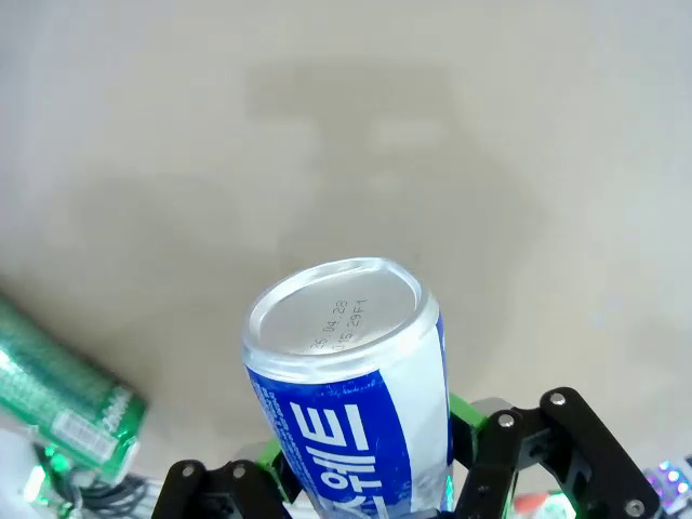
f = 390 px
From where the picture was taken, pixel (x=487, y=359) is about twenty-two centimetres away.
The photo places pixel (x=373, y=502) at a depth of ten centimetres.
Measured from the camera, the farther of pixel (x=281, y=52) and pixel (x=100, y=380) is pixel (x=100, y=380).
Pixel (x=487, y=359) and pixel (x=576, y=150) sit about thirteen centimetres from each other.
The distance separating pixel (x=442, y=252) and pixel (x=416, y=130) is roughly six centimetres.
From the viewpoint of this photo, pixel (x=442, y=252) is nineteen centimetres away.
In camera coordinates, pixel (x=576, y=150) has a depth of eighteen centimetres.
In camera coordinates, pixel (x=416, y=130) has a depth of seventeen centimetres.
